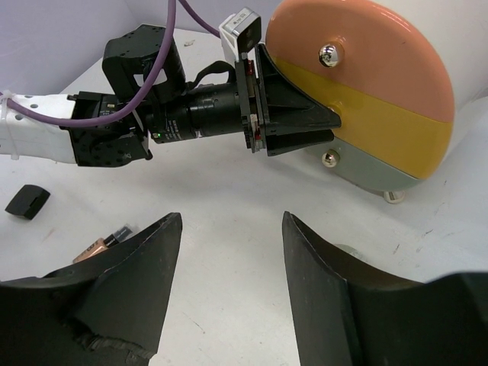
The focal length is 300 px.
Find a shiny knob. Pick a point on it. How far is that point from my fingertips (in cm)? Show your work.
Where the fingertips would meet: pixel (231, 220), depth ≈ 14.9 cm
Shiny knob: pixel (331, 55), depth ≈ 27.0 cm
Forward = object depth - fingertip depth = 27.0 - 14.9 = 12.1 cm
Right of the fingertips ≈ 8.5 cm
Down from the fingertips ≈ -13.7 cm
Total distance = sqrt(forward^2 + right^2 + down^2) = sqrt(12.1^2 + 8.5^2 + (-13.7)^2) = 20.2 cm
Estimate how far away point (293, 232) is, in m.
0.12
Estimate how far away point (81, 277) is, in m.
0.07
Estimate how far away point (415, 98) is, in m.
0.25
